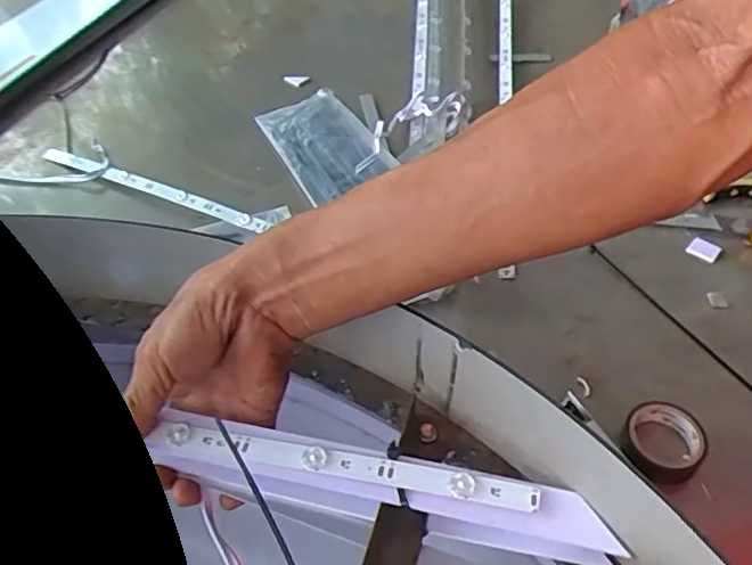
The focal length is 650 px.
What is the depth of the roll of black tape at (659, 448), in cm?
44.6
